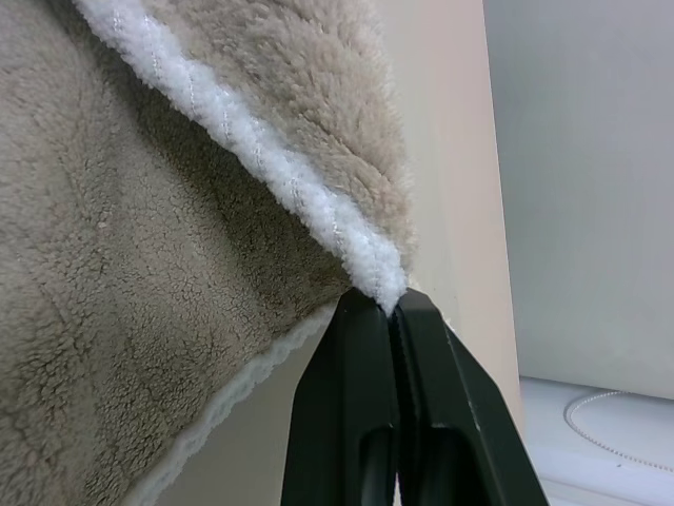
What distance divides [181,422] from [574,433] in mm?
643

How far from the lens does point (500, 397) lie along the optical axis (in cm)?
6.4

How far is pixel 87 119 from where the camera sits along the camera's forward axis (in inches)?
2.78

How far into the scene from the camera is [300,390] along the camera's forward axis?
0.218 feet

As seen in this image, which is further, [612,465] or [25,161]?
[612,465]

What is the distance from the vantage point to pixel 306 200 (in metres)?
0.08

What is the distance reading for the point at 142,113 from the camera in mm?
75

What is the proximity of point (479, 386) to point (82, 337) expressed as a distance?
2.56 inches

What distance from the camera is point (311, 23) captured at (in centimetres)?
7.4

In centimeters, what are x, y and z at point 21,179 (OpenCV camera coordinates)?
(-4.6, -1.1, 6.1)

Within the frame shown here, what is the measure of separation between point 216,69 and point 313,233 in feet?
0.11

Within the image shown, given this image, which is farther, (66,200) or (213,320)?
(213,320)

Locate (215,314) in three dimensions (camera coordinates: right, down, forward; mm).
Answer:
(-26, 14, 94)

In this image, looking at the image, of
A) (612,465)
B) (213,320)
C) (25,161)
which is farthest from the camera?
(612,465)

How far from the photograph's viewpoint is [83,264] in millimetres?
70

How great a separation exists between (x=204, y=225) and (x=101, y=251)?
22mm

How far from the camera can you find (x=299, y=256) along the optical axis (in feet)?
0.33

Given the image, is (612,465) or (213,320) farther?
(612,465)

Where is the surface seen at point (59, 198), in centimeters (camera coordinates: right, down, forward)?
(-4.4, -0.9, 6.6)

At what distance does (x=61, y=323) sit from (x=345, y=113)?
0.06 m

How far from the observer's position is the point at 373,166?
0.253 ft

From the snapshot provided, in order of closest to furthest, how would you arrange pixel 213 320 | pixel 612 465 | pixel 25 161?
pixel 25 161 → pixel 213 320 → pixel 612 465

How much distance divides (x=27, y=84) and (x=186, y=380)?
61mm
